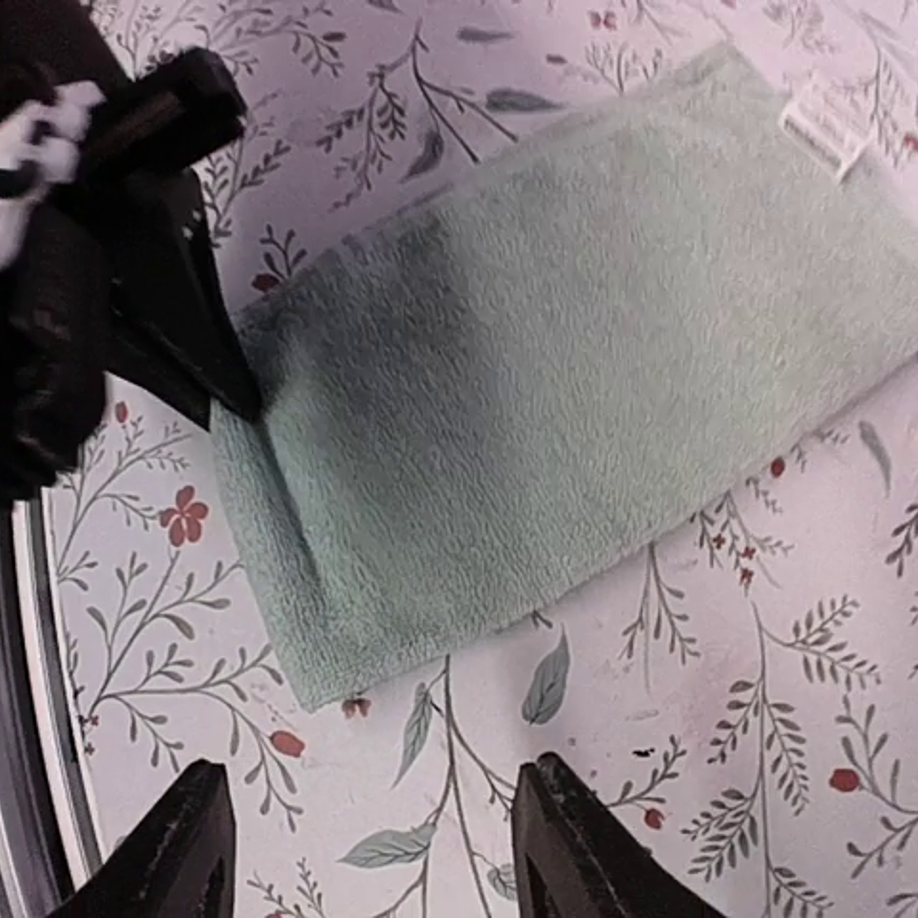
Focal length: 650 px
[request] Which sits nearest the claw tips: the small white label or the towel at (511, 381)?
A) the towel
B) the small white label
[reply] A
